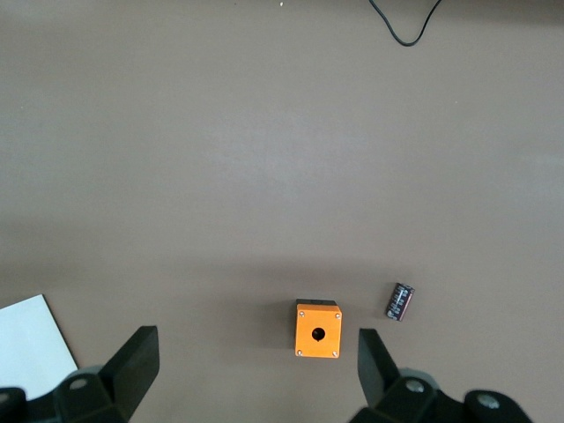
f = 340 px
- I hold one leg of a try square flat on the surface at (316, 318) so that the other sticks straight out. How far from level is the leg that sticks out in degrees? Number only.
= 87
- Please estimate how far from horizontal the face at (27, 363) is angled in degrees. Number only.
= 90
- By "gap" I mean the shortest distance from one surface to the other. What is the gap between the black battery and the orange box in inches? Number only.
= 3.7
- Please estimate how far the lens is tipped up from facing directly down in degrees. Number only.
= 3
